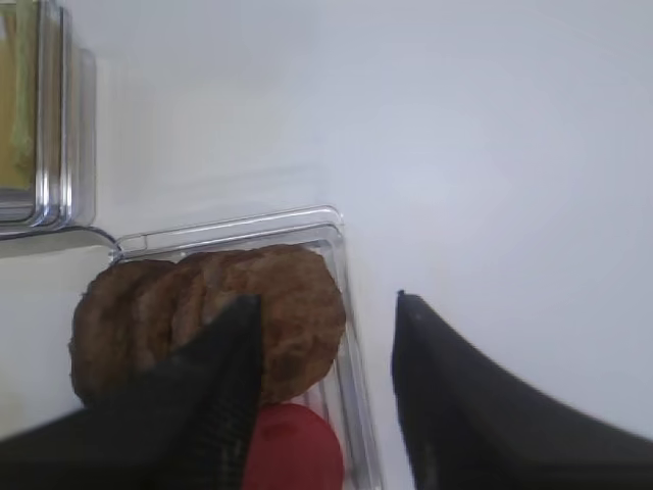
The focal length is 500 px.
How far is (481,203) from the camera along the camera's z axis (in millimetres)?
331

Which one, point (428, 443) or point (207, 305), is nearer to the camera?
point (428, 443)

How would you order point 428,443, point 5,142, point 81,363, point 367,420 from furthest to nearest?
point 367,420
point 5,142
point 81,363
point 428,443

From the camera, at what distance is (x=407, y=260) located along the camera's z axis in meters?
0.328

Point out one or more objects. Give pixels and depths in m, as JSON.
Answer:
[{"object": "brown patties", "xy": [274, 306], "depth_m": 0.281}]

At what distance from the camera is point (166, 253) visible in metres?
0.315

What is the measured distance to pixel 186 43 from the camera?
34.1 centimetres

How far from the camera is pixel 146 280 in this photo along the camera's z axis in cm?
26.9

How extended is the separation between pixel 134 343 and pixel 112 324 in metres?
0.015

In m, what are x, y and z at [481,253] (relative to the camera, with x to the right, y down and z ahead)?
(0.100, 0.016, 0.328)

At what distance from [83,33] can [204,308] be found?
0.713 feet

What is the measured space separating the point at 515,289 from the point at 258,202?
0.585 ft

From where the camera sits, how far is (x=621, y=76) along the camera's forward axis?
0.338 m

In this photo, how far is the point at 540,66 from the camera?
339mm

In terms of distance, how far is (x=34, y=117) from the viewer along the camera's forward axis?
0.275 metres

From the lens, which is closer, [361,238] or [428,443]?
[428,443]

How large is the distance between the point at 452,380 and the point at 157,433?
0.145ft

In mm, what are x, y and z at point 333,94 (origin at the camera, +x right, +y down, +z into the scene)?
(3, -92, 338)
